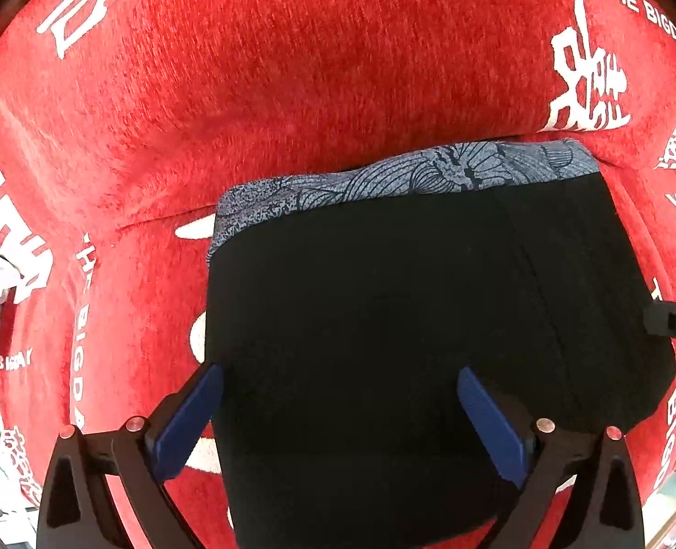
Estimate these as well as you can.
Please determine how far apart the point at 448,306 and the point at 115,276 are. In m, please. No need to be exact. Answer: approx 0.30 m
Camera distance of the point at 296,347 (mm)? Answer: 115 mm or so.
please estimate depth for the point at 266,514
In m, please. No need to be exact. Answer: Somewhere near 0.08 m.
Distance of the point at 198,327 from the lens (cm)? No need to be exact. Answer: Around 19 cm.
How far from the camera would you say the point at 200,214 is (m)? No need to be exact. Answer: Around 0.23 m.
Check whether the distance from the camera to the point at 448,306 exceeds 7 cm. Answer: yes
